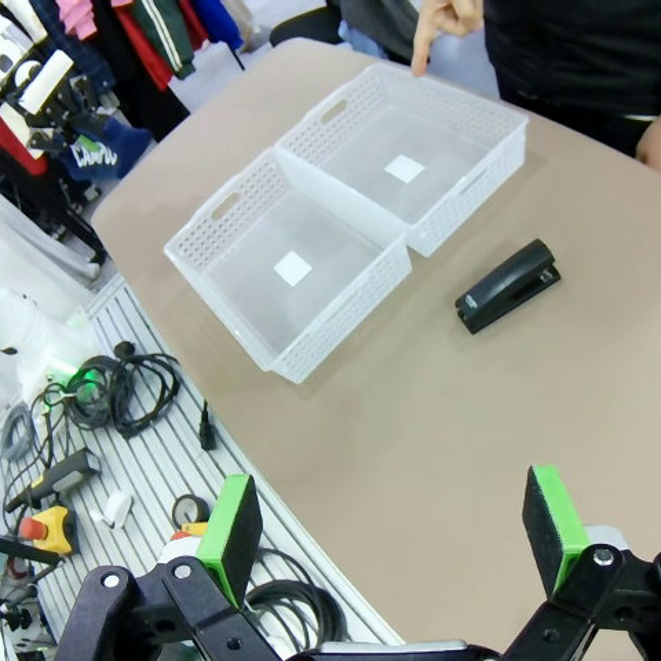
Determine the length of the black stapler at pixel (526,274). End to end, the black stapler at pixel (526,274) spans about 11.6 cm.
What is the distance between the camera and the black stapler at pixel (526,274)? From the viewpoint of this photo, the black stapler at pixel (526,274) is 49.3 cm away.
